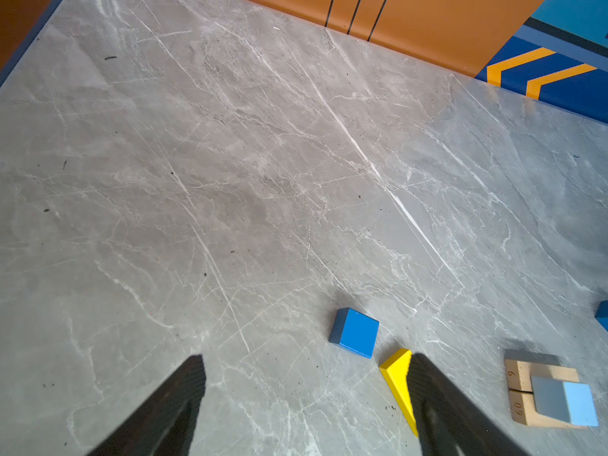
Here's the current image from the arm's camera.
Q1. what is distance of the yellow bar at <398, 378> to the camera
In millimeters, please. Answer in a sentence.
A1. The camera sees the yellow bar at <398, 378> at a depth of 226 millimetres.

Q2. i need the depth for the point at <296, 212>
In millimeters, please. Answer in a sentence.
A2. The point at <296, 212> sits 271 millimetres from the camera.

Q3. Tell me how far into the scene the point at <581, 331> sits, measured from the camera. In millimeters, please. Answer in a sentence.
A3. The point at <581, 331> lies at roughly 300 millimetres from the camera.

